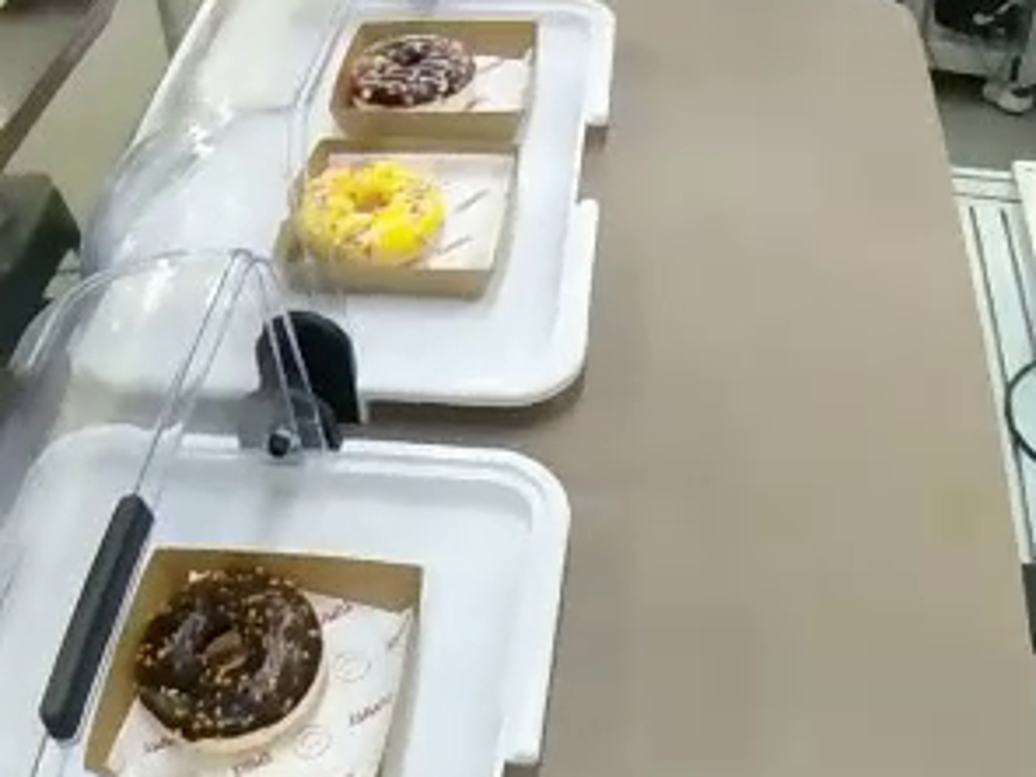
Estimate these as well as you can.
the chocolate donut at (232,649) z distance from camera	59.7cm
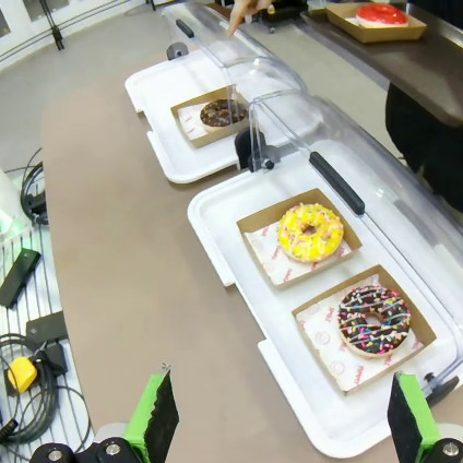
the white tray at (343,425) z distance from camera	44.5cm
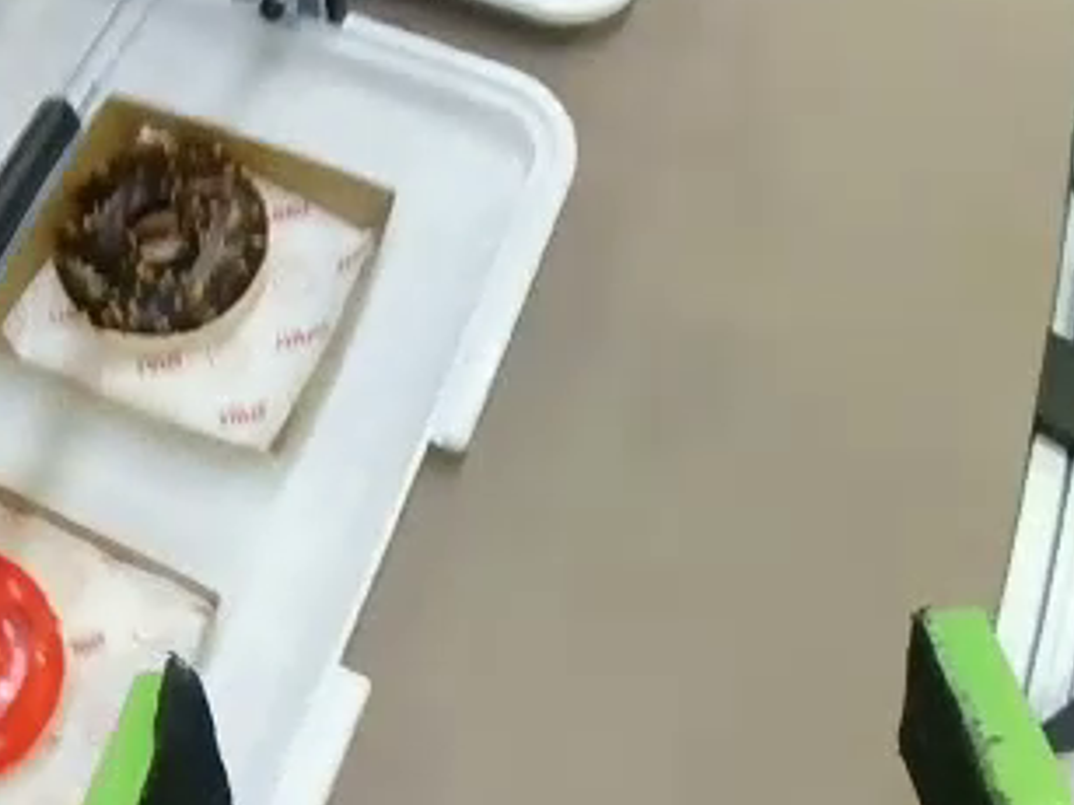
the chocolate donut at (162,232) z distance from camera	53.5cm
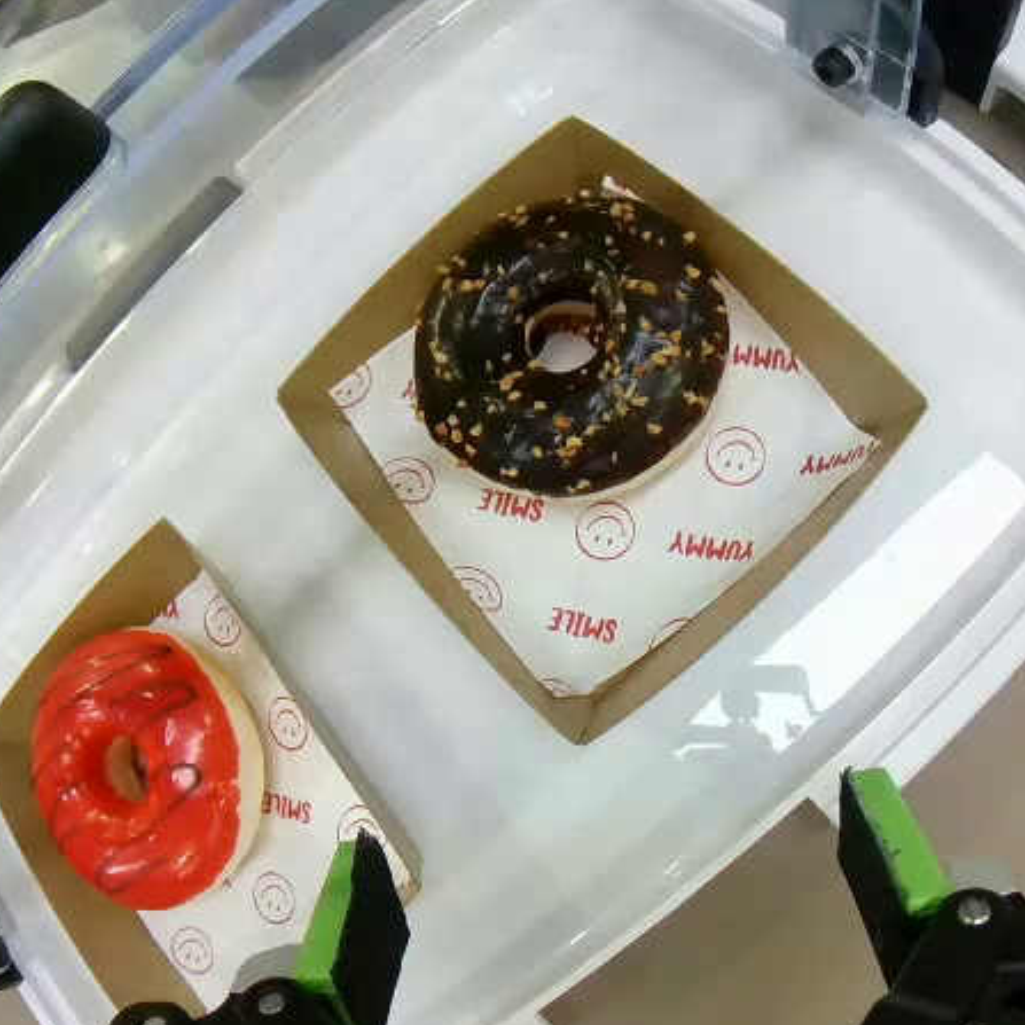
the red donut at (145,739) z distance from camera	24.0cm
